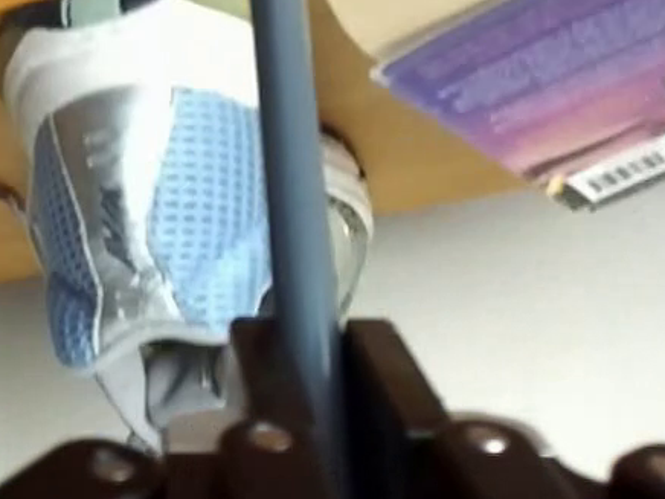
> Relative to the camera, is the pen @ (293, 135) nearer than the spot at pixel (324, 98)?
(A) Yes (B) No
A
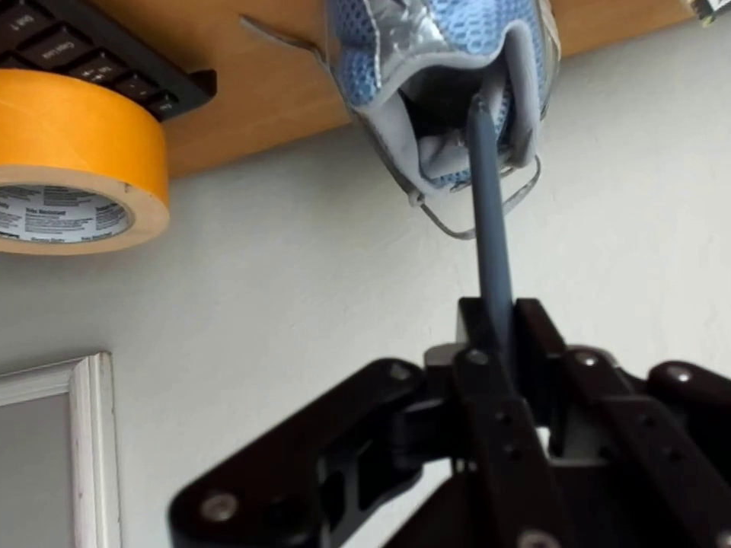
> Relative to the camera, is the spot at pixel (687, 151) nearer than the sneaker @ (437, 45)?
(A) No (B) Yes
A
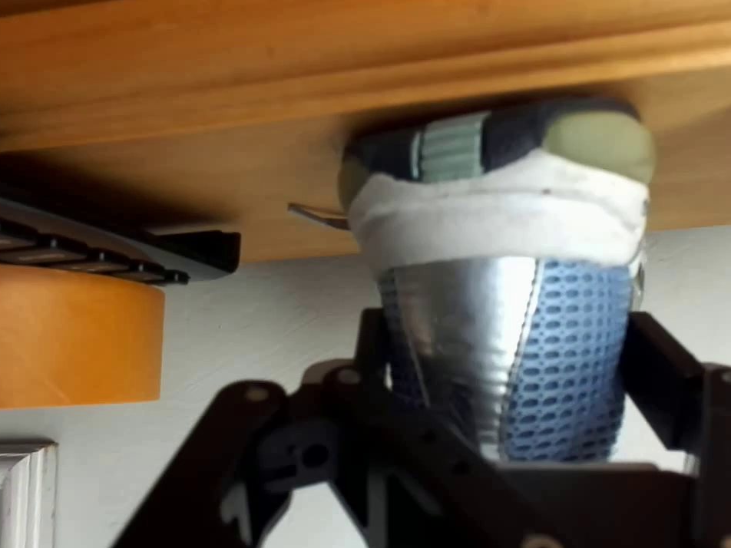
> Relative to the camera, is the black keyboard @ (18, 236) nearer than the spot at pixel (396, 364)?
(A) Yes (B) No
B
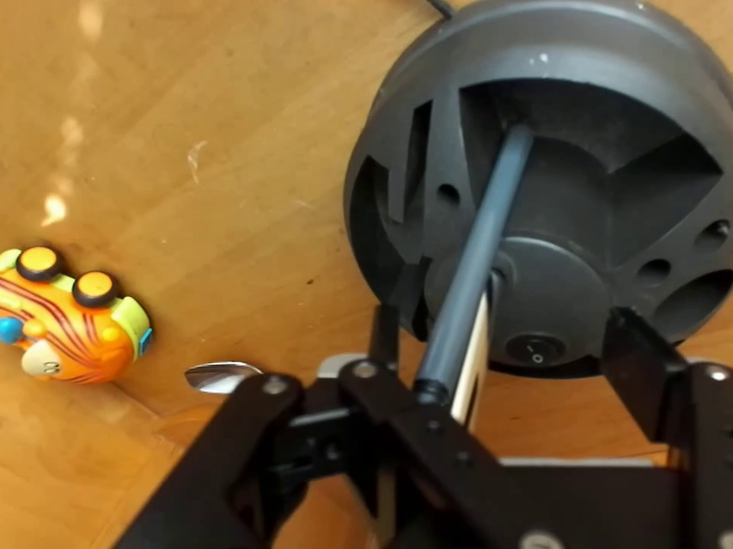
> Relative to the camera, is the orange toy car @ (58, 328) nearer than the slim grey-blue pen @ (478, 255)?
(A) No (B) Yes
A
